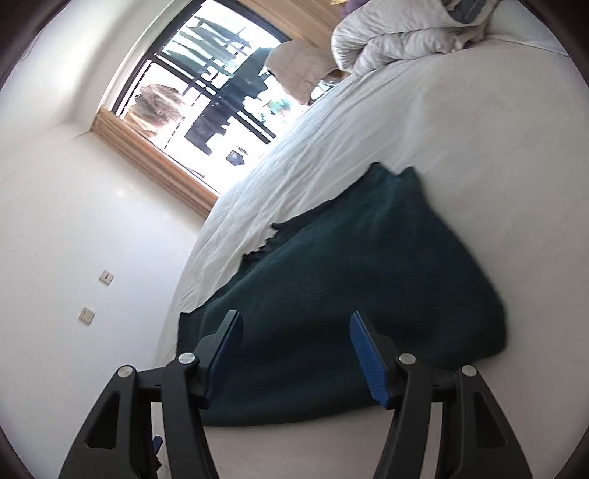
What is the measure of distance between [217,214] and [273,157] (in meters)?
0.40

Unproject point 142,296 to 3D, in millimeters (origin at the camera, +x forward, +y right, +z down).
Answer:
(1284, -1053, 285)

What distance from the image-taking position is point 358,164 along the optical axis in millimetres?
343

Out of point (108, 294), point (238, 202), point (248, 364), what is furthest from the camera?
point (108, 294)

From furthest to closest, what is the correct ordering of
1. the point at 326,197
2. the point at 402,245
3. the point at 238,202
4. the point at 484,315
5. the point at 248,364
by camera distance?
the point at 238,202 → the point at 326,197 → the point at 248,364 → the point at 402,245 → the point at 484,315

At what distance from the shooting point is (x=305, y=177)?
48.2 cm

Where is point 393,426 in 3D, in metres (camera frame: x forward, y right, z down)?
(0.047, 0.028, 0.049)

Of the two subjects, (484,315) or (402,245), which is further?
(402,245)

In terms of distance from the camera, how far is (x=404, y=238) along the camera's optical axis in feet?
0.60

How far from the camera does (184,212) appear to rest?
216.7cm

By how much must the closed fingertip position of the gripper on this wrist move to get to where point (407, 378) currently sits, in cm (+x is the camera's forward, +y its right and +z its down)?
(-6.8, 3.7, 0.5)

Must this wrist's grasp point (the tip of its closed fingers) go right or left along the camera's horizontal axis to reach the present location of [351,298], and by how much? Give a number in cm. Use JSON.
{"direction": "right", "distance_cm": 4.7}

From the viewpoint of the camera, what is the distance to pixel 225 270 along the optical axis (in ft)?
1.66

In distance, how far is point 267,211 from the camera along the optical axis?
20.75 inches

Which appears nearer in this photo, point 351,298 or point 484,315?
point 484,315

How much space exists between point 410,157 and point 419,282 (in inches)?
7.67

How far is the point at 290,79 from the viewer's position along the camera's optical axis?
1.46 m

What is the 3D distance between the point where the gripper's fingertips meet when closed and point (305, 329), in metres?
0.08

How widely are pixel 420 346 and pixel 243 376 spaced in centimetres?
19.0

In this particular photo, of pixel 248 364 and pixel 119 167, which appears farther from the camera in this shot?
pixel 119 167

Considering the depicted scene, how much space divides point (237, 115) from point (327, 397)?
2.46 m

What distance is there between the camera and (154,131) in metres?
2.19

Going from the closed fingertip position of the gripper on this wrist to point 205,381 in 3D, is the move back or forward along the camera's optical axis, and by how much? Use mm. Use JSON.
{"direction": "back", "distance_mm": 64}

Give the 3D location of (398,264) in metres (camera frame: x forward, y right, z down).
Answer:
(0.174, 0.085, 0.007)

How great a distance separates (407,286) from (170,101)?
3.14 m

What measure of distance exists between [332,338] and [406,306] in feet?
0.22

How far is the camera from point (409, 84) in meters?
0.40
